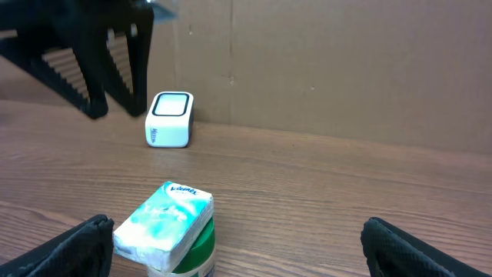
Relative to the TCP, is the jar near (201, 250) off to the right? Nope
Given the wrist camera frame, should the end effector be moved up or down to point directly at the jar near (201, 250)? down
Along the gripper's forward direction, how far do the fingertips have left to the jar near (201, 250)? In centimetres, please. Roughly is fine. 8
